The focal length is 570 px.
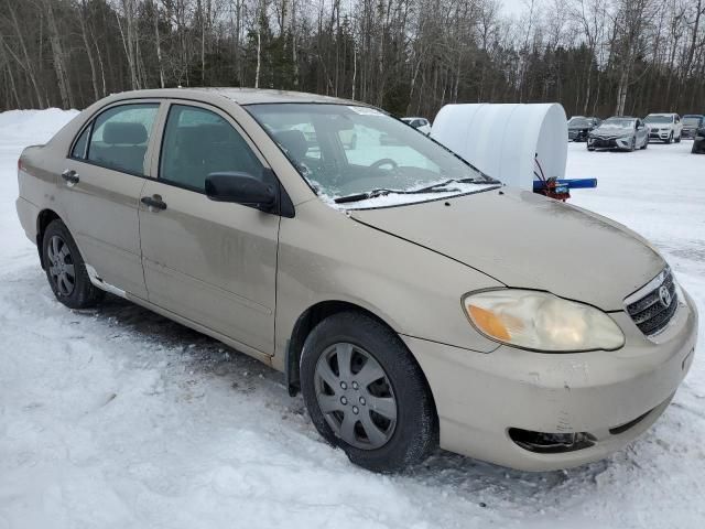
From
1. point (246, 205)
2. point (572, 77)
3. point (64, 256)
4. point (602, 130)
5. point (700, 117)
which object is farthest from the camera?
point (572, 77)

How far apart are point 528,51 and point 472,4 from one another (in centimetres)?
2220

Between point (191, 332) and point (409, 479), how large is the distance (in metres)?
2.10

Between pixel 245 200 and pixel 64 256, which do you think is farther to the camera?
pixel 64 256

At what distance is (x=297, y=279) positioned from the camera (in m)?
2.61

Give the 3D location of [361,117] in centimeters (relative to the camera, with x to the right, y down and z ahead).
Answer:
(6, -92, 357)

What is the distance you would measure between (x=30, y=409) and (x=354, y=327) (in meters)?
1.83

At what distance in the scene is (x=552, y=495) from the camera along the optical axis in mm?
2445

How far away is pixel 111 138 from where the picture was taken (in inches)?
152

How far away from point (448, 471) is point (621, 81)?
3994 cm

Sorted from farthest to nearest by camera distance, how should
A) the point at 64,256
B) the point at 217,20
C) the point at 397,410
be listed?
1. the point at 217,20
2. the point at 64,256
3. the point at 397,410

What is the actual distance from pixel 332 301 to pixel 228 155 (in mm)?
1077

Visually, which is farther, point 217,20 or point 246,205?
point 217,20

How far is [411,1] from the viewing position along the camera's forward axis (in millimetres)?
35625

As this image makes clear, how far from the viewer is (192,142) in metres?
3.27

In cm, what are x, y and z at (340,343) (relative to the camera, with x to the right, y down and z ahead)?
(-5, 34, 249)

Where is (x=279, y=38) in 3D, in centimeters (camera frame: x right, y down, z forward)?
(-412, -1272, 3197)

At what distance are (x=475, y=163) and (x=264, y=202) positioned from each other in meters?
4.64

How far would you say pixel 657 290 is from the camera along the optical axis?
247cm

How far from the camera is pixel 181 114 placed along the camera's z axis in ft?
11.0

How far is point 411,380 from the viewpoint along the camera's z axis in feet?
7.42

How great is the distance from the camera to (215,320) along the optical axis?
10.2ft

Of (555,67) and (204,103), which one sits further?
(555,67)
